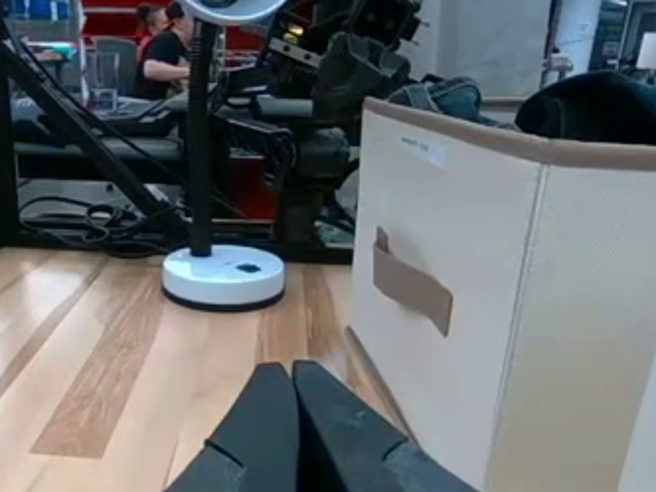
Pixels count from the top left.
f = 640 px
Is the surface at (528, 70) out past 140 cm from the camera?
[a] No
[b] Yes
b
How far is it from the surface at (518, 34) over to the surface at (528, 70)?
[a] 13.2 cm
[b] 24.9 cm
a
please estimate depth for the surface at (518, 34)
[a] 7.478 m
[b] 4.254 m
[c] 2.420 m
c
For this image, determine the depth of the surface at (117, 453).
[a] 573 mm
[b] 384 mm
b
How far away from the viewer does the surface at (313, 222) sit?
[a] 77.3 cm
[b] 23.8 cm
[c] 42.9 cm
a
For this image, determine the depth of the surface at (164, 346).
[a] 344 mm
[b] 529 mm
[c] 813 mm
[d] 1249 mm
b
